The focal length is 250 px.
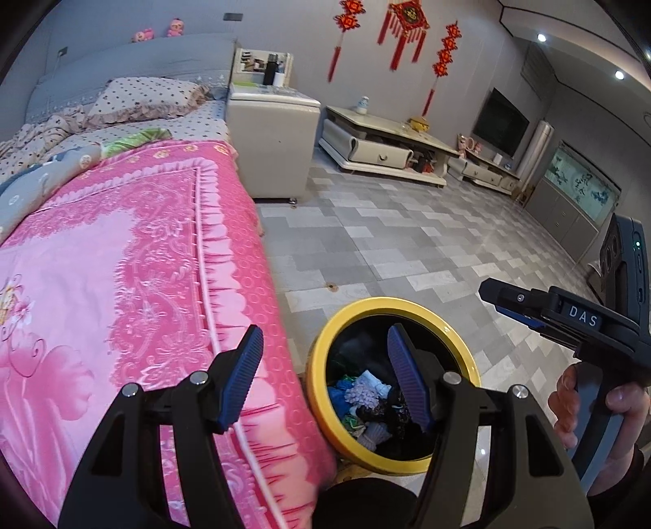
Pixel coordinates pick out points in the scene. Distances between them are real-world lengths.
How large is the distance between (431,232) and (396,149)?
2.771ft

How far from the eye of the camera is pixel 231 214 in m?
0.382

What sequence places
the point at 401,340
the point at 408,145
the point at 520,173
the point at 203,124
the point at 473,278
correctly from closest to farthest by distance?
the point at 401,340 < the point at 203,124 < the point at 473,278 < the point at 408,145 < the point at 520,173

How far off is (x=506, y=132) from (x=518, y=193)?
124.7cm

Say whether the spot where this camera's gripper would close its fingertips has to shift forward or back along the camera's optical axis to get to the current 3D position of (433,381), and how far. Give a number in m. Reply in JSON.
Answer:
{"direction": "back", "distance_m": 0.055}

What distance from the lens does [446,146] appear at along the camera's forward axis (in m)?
2.160

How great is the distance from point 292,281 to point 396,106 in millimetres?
2380

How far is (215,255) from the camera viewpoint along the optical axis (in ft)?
1.025

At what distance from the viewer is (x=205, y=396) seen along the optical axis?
68mm

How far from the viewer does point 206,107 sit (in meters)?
1.154

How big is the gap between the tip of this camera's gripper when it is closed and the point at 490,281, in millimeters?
135

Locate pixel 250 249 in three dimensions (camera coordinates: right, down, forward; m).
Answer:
(-0.112, -0.021, 0.353)

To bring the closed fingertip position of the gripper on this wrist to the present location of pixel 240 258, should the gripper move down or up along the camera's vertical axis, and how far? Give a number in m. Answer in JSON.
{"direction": "up", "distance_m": 0.043}

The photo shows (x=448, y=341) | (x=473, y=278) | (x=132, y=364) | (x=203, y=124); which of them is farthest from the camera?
(x=473, y=278)

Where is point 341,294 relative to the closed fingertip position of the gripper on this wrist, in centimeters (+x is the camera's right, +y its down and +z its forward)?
(5.8, 8.6, 87.3)

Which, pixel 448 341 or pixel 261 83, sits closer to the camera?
pixel 448 341

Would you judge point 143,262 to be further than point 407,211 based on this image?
No

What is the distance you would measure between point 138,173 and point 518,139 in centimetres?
512.1

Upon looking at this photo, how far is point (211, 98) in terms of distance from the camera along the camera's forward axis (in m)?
1.357

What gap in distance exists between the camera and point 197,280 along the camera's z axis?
275mm

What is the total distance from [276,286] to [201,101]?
4.377ft

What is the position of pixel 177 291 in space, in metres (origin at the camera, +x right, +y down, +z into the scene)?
(-0.174, 0.032, 0.253)

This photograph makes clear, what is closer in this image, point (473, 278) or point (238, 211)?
point (238, 211)

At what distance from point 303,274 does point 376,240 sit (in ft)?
1.685

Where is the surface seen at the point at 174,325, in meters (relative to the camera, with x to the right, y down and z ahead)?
(-0.158, 0.064, 0.221)

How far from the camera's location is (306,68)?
1.726m

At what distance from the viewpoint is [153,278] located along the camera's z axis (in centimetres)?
25.6
